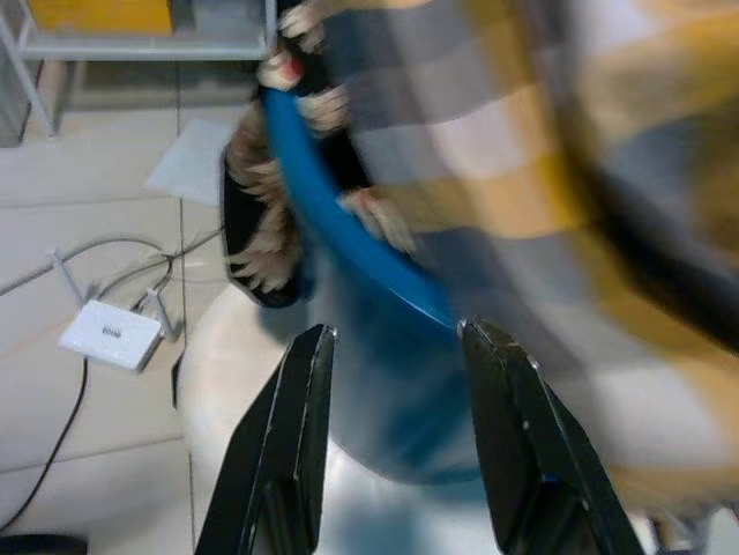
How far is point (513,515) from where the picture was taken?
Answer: 7.6 cm.
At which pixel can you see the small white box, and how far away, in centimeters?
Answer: (110,335), 91.5 cm
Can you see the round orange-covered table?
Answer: No.
